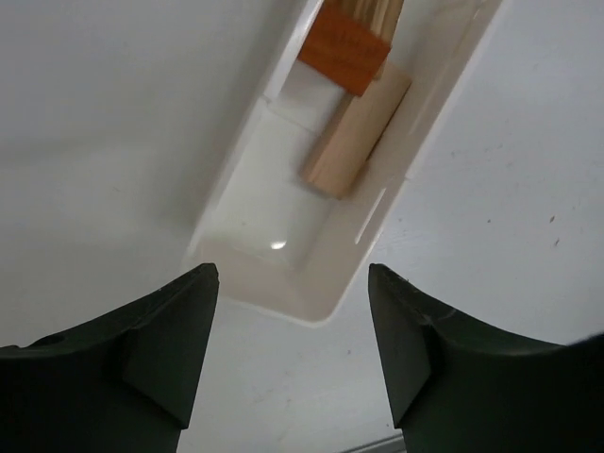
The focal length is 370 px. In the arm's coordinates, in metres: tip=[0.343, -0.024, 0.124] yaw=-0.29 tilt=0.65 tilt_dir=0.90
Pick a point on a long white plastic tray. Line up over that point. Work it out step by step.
Long white plastic tray: pixel (288, 247)
Where the gripper would land: (252, 210)
Gap right in the picture ~ 0.026 m
Gap up in the picture ~ -0.030 m
Picture right, in the arm's axes = (cos(yaw), sin(yaw)) = (cos(-0.29), sin(-0.29)) = (0.958, -0.286)
Picture up, in the arm's axes = (-sin(yaw), cos(yaw)) = (0.286, 0.958)
Move = gap right * picture right + gap up * picture up = 0.026 * (0.958, -0.286) + (-0.030) * (0.286, 0.958) = (0.016, -0.036) m
New position = tip + move = (0.343, -0.024) + (0.016, -0.036) = (0.359, -0.060) m
Length of the move = sqrt(0.016**2 + (-0.036)**2) = 0.039 m
Lined up before moving (within 0.02 m)? 0.039 >= 0.02, so no
